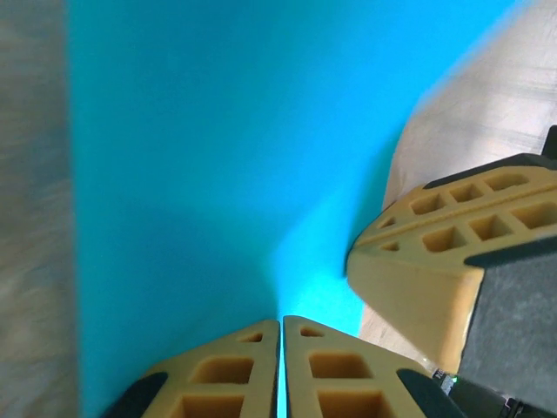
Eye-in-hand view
Q: Which of these is closer to the viewer: the spot at pixel (269,363) or the spot at pixel (392,83)?
A: spot at pixel (269,363)
Q: camera distance: the spot at pixel (238,371) less than the spot at pixel (70,57)?
A: no
Q: Need to know how much deeper the spot at pixel (412,186) is than the spot at pixel (404,97). I need it in m.
A: 0.029
Q: Can you tell how far the spot at pixel (233,338) is from the camera? I need it in m.
A: 0.078
Q: Q: distance between the spot at pixel (269,363) and the spot at pixel (238,371)? I need it in m.
A: 0.010
